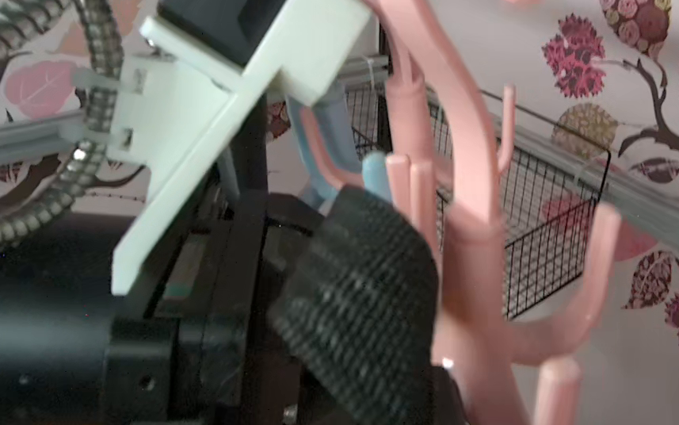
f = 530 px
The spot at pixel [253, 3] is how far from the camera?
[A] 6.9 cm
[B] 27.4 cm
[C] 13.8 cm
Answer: [C] 13.8 cm
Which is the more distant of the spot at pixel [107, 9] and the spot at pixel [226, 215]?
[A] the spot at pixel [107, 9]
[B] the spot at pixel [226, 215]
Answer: [B] the spot at pixel [226, 215]
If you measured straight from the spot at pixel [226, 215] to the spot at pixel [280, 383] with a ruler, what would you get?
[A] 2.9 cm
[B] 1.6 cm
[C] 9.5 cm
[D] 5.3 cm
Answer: [D] 5.3 cm
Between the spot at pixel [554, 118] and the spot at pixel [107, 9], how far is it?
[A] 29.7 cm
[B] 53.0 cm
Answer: [B] 53.0 cm
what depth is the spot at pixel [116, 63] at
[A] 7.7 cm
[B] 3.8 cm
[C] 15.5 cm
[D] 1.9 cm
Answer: [C] 15.5 cm
